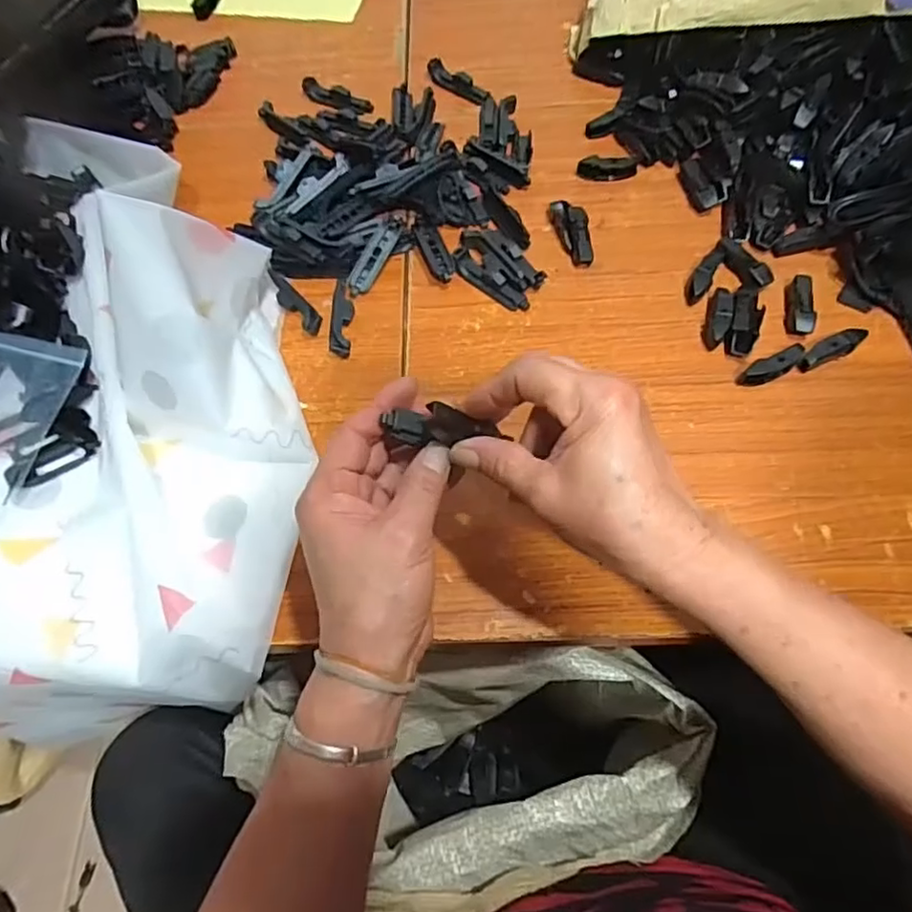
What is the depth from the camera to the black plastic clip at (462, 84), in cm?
61.5
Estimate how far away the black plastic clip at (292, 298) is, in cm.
50.8
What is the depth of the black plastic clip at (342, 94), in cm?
61.4
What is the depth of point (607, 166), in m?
0.549
